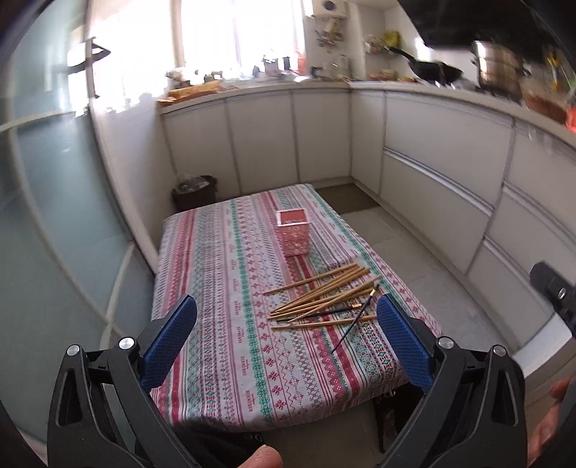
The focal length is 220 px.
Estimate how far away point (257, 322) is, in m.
0.448
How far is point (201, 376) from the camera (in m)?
0.345
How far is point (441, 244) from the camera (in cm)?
85.1
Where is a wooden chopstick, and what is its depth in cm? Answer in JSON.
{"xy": [337, 270], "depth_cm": 53.9}
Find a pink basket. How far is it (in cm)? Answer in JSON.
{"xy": [291, 229], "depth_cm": 54.9}
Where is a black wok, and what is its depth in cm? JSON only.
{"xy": [431, 72], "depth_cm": 69.6}
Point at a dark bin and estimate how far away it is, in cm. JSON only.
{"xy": [187, 198], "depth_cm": 109.2}
